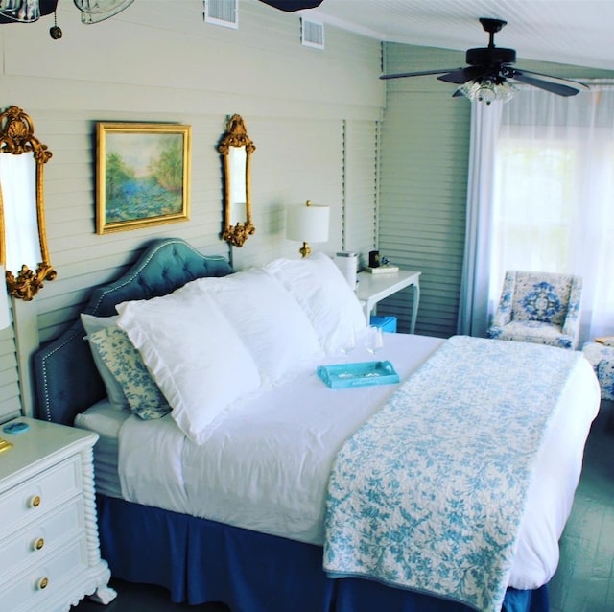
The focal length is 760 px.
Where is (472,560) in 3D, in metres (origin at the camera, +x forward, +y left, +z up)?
(2.59, -0.56, -0.86)

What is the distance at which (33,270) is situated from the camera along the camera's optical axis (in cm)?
319

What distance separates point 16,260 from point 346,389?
155cm

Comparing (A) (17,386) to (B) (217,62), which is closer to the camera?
(A) (17,386)

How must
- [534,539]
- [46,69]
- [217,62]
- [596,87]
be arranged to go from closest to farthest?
[534,539] < [46,69] < [217,62] < [596,87]

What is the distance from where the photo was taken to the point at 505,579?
251 cm

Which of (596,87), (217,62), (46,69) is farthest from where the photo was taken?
(596,87)

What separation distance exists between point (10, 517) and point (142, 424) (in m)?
0.68

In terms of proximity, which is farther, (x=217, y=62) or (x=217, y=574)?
(x=217, y=62)

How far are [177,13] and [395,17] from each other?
1.61 metres

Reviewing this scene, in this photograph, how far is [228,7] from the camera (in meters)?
4.20

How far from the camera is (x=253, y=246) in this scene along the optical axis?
4805 mm

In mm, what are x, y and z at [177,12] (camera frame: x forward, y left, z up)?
(3838, 648, 1472)

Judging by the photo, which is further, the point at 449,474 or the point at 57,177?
the point at 57,177

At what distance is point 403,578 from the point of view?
2.69m

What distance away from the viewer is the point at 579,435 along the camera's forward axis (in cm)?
336

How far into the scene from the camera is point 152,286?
376 centimetres

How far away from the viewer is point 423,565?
2658 millimetres

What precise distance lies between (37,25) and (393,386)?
7.19 ft

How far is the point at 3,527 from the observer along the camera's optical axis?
8.53ft

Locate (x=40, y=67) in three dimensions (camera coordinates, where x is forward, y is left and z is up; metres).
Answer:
(3.06, 1.07, 0.96)

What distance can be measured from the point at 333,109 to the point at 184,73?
1792 millimetres

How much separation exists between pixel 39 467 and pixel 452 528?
1.46 meters
